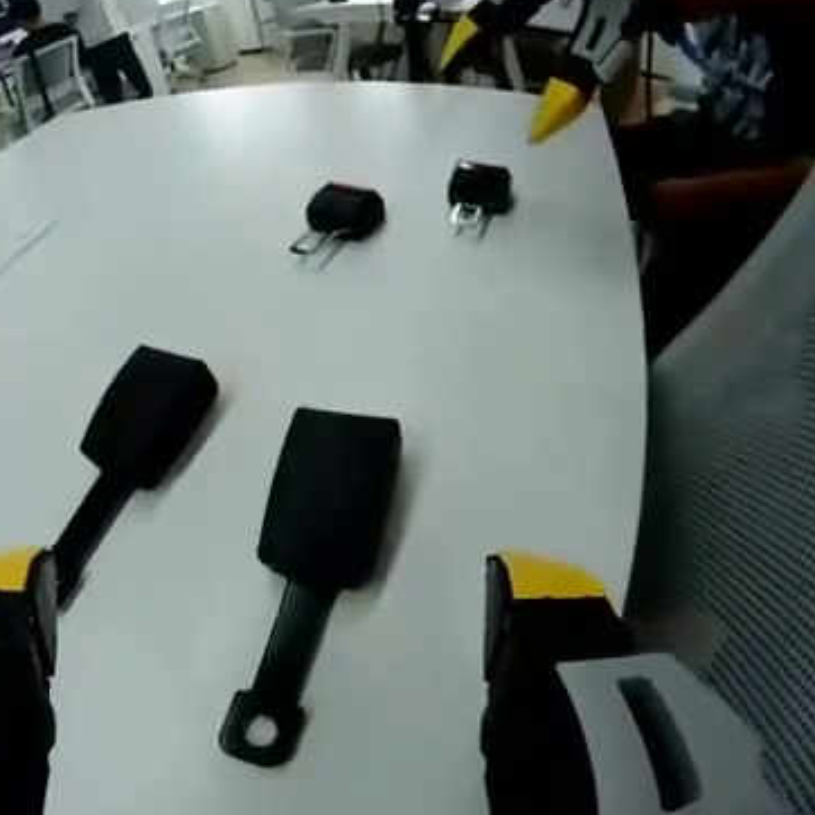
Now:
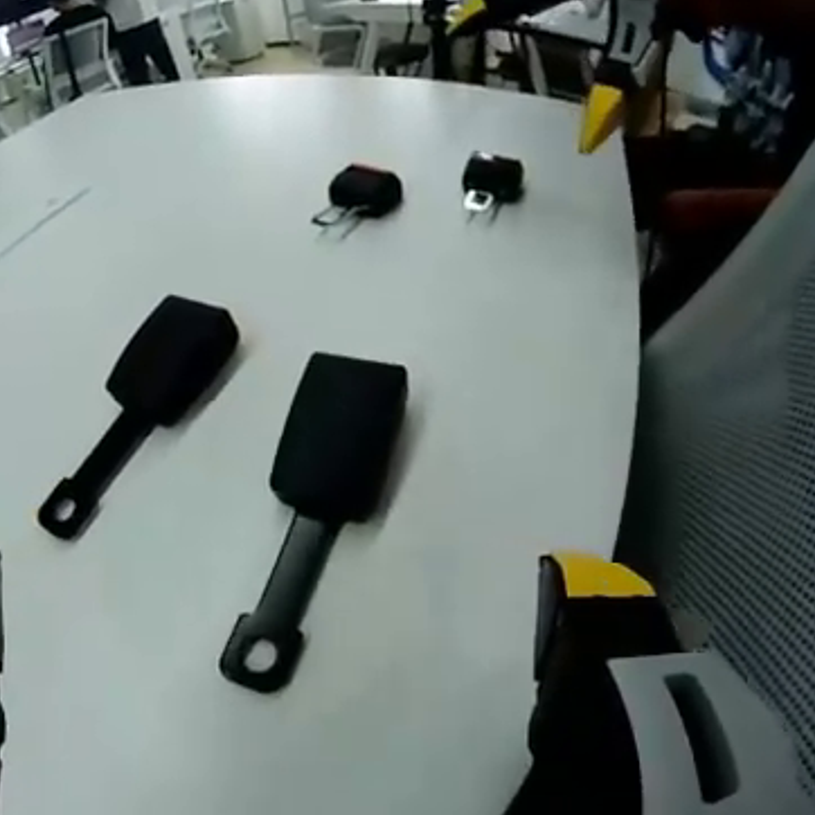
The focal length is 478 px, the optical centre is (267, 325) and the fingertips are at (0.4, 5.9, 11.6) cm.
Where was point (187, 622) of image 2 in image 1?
[179, 699]
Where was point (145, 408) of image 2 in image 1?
[123, 470]
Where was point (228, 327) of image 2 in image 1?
[205, 379]
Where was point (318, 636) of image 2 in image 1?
[319, 709]
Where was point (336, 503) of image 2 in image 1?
[330, 570]
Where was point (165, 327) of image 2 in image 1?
[138, 382]
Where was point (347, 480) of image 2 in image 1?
[341, 546]
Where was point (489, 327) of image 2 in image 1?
[486, 357]
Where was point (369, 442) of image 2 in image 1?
[362, 504]
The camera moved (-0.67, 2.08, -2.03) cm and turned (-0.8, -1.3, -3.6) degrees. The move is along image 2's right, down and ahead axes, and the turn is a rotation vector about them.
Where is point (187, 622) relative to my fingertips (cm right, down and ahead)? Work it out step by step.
In image 1: (179, 699)
Lens distortion: too large to triangulate
Depth: about 17.3 cm
Right of the camera: about -3.4 cm
Down from the camera: about 12.6 cm
Offset = (right, down, depth) - fingertips = (-3.4, 12.6, 17.3) - (0.4, 5.9, 11.6) = (-3.8, 6.7, 5.7) cm
Between the fingers? no
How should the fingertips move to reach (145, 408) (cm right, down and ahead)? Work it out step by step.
In image 1: (123, 470)
Lens distortion: too large to triangulate
Depth: about 24.4 cm
Right of the camera: about -6.5 cm
Down from the camera: about 4.4 cm
Offset = (right, down, depth) - fingertips = (-6.5, 4.4, 24.4) - (0.4, 5.9, 11.6) = (-6.9, -1.5, 12.8) cm
Between the fingers? no
